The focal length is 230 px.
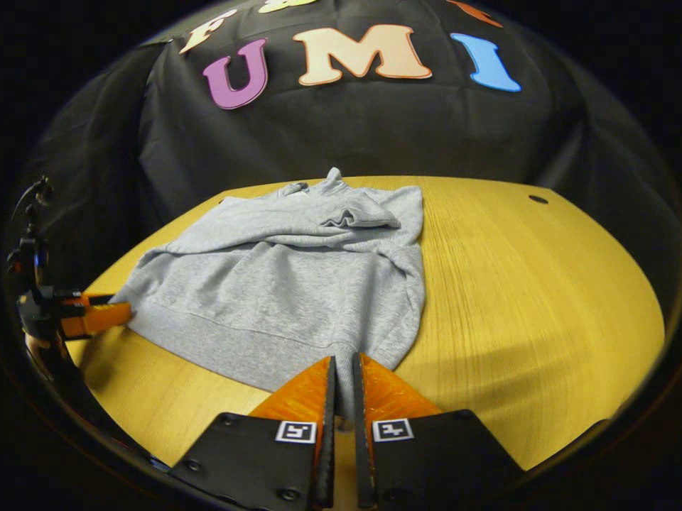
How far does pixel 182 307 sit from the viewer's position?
8.47 inches

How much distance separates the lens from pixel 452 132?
1.555ft

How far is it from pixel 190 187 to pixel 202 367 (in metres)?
0.899

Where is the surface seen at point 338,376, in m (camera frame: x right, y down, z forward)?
(-0.002, 0.085, 0.123)

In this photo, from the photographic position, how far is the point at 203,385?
144mm

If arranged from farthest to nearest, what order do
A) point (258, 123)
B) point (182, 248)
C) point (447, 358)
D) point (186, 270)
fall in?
point (258, 123) > point (182, 248) > point (186, 270) > point (447, 358)

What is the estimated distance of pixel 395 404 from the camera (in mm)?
81

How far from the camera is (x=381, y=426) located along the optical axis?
2.38 inches

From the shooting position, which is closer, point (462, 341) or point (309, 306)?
point (462, 341)

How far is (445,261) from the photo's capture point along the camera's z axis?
251 millimetres

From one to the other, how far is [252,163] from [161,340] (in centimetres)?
67.1

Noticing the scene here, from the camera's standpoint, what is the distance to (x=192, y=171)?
708 mm

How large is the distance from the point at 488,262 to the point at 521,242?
99 millimetres

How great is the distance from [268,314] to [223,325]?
52 mm

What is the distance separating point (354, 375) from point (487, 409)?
0.355ft

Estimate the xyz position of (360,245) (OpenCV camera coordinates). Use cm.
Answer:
(2.4, -1.5, 28.4)

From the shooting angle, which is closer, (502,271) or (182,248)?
(502,271)

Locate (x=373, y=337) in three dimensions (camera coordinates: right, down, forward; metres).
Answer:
(0.026, 0.076, 0.174)

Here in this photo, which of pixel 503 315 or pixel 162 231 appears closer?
pixel 503 315

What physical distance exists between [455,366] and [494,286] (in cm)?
11.7

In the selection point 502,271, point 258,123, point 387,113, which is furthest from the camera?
point 258,123

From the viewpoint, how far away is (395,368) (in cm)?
14.9

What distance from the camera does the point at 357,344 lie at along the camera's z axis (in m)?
0.159
